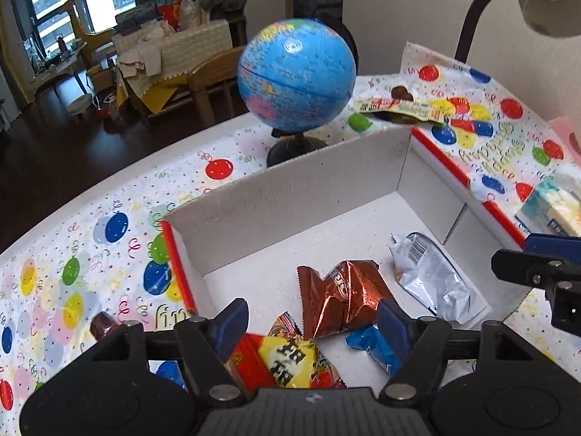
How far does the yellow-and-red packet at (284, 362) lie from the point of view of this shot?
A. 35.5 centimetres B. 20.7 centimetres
B
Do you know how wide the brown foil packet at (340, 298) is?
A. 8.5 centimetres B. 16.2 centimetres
A
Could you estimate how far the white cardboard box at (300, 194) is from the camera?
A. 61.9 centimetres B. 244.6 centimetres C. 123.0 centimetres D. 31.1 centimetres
D
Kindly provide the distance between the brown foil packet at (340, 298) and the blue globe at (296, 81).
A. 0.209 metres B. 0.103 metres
A
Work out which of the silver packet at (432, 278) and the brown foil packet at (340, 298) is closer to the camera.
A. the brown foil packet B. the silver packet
A
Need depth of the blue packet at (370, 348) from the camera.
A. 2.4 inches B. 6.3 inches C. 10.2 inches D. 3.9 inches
C
